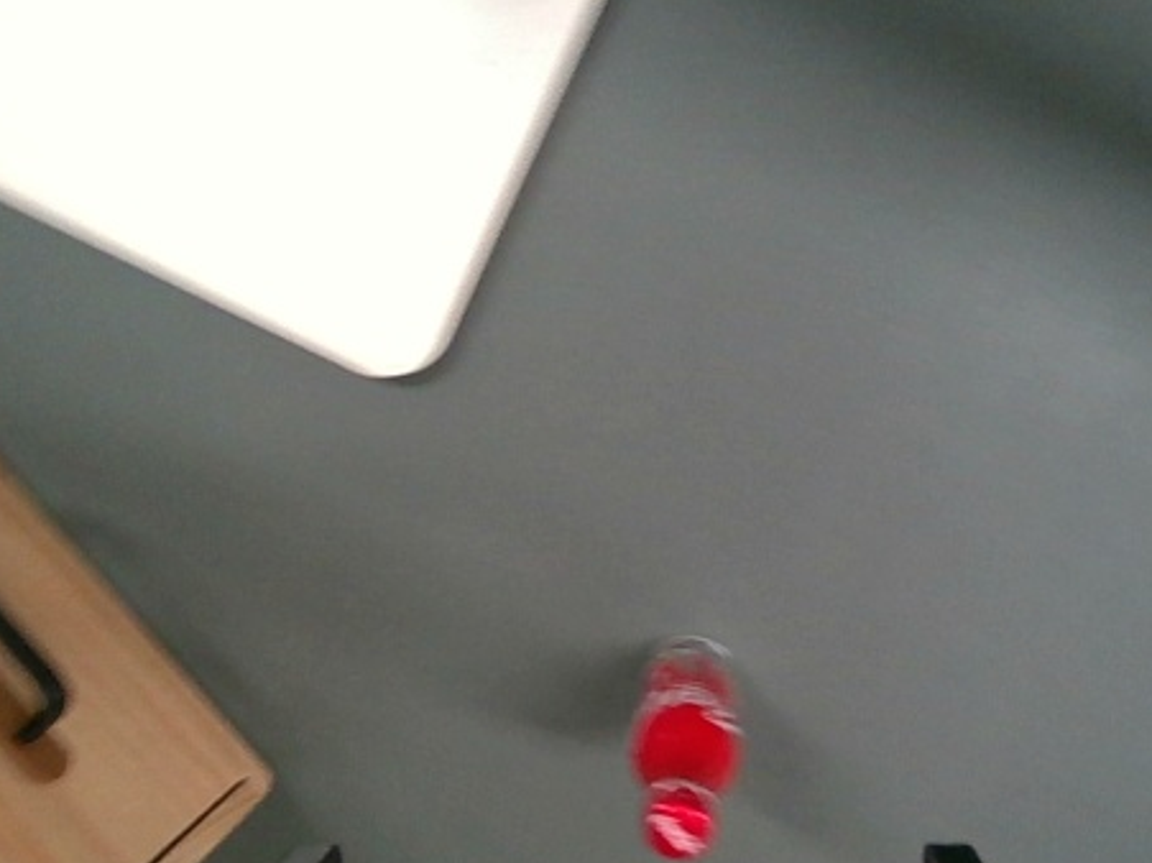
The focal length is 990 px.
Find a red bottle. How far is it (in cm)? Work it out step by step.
Position in the image: (685, 731)
Endpoints: (632, 749), (742, 749)
Apparent size = 742 - 632 = 110 px
True size ≈ 5.5 cm
Depth = focal length · true size / apparent size = 990 · 5.5 / 110 = 49.5 cm
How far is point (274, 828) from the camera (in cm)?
61.5
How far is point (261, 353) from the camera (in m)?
0.555
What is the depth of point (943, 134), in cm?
52.9
